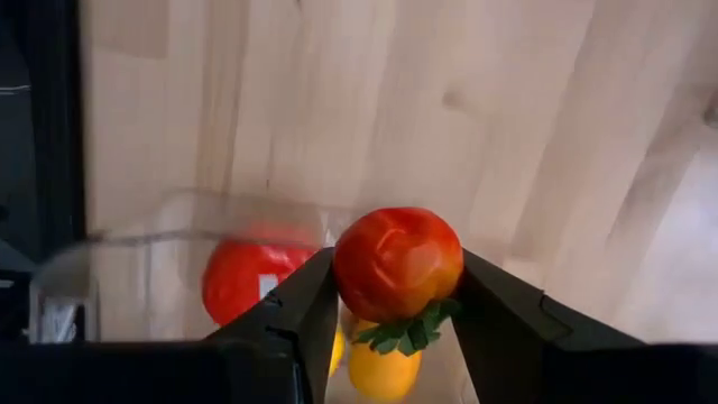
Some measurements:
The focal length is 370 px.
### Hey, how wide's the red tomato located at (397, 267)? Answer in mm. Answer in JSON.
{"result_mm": 32}

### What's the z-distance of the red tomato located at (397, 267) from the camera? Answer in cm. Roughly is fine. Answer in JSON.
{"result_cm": 8}

